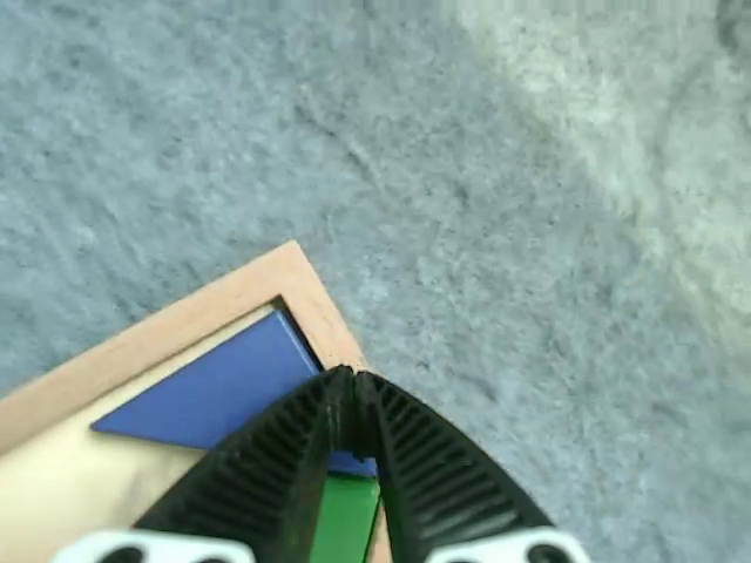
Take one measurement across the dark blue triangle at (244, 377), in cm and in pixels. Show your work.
True size ≈ 3.9 cm
Edge pixels: (147, 438), (300, 343)
Size in the image = √((300 − 147)² + (438 − 343)²) = 180 px
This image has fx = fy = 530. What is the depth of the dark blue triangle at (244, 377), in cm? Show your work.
Distance = focal length × true size ÷ size in the image = 530 × 3.9 ÷ 180 = 11.5 cm
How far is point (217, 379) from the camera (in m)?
0.122
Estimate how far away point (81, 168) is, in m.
0.127
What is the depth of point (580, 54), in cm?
15.5
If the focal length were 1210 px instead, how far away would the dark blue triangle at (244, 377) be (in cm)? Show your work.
Distance = focal length × true size ÷ size in the image = 1210 × 3.9 ÷ 180 = 26.2 cm
